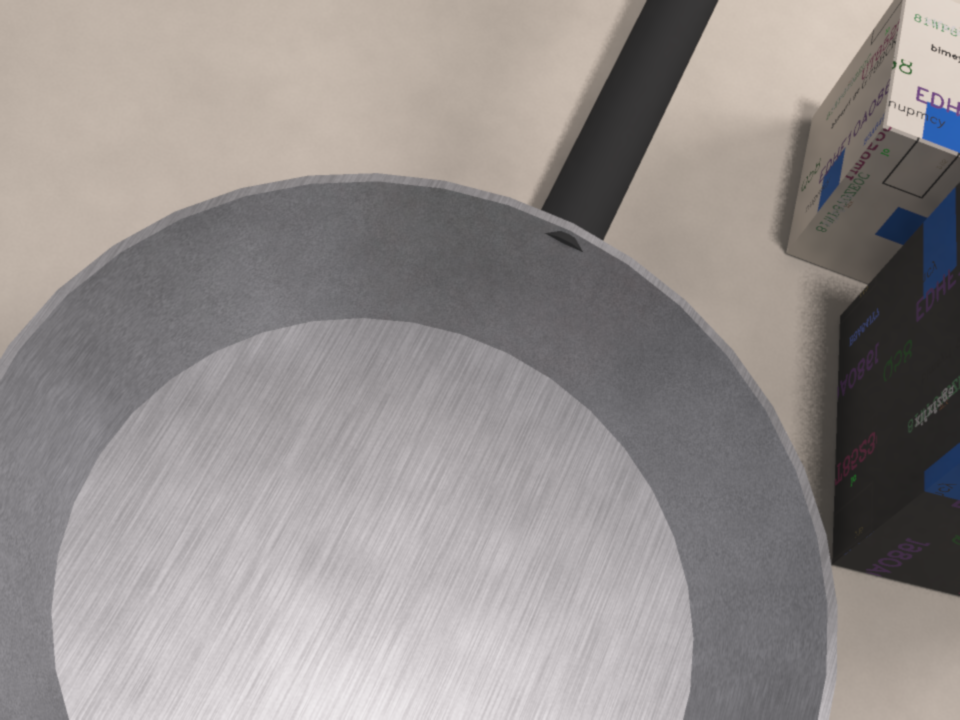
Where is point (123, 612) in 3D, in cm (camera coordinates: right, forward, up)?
(-9.8, 39.4, -6.9)

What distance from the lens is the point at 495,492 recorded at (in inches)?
17.20

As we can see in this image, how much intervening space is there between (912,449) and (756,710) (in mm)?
89

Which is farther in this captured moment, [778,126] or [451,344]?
[778,126]

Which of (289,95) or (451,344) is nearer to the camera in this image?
(451,344)

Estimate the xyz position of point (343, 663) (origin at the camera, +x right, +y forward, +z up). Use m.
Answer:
(-0.038, 0.401, -0.085)

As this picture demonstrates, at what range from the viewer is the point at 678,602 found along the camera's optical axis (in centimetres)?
43.4

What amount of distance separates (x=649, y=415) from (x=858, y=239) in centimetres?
10.9

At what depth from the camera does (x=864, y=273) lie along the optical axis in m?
0.51

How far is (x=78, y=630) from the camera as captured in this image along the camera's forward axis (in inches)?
15.29

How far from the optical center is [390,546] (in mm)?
421

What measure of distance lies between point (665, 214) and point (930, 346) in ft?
0.39

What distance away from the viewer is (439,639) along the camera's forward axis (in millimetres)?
411

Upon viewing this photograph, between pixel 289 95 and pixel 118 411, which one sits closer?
pixel 118 411

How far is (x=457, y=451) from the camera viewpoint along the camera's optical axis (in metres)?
0.44

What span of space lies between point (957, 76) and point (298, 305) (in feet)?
0.74

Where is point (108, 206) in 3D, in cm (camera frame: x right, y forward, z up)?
(-11.9, 45.8, 4.9)

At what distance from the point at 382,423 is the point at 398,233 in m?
0.06

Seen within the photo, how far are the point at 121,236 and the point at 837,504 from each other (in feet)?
0.80

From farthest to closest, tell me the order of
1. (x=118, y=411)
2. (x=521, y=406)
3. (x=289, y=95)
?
1. (x=289, y=95)
2. (x=521, y=406)
3. (x=118, y=411)

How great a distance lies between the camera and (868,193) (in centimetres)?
47.6

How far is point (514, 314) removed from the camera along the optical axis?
17.91 inches

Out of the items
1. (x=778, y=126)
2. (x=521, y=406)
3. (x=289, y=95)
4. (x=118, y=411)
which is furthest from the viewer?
(x=778, y=126)
